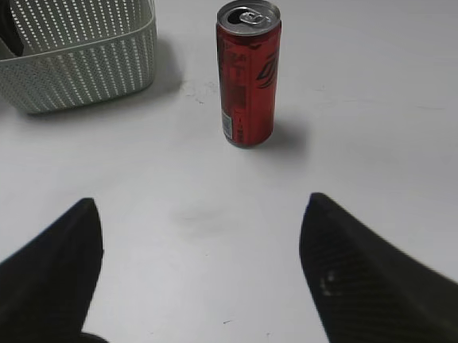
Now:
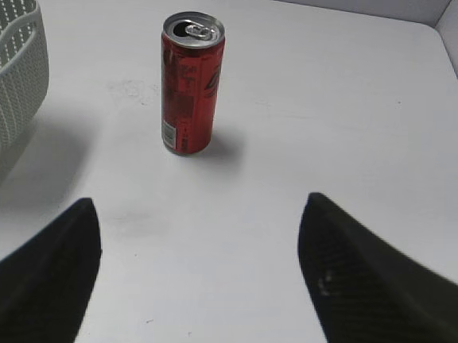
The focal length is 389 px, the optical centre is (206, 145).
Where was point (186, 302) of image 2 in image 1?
[261, 300]
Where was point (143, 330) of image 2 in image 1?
[219, 329]
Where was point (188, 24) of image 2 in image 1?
[243, 11]
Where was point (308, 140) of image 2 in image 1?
[379, 124]
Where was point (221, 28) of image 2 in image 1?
[277, 12]
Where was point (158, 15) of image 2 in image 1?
[208, 11]
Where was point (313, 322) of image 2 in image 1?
hidden
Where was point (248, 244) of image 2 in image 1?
hidden
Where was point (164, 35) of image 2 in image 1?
[218, 25]
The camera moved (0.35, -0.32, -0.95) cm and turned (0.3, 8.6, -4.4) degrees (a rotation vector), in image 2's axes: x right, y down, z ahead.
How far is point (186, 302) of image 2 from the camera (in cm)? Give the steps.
Match in image 1: (261, 300)
Lens distortion: small
With the camera's turn undone = (261, 300) rotated by (-0.3, -8.6, 4.4) degrees = (190, 303)
Shift in x = 190 - 186 = 4 px, too small to triangulate
Estimated depth: about 30.8 cm
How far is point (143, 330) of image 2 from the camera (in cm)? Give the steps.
Match in image 1: (219, 329)
Lens distortion: small
With the camera's turn undone = (219, 329) rotated by (-0.3, -8.6, 4.4) degrees = (146, 331)
Shift in x = 146 - 143 = 3 px, too small to triangulate
Estimated depth: about 29.2 cm
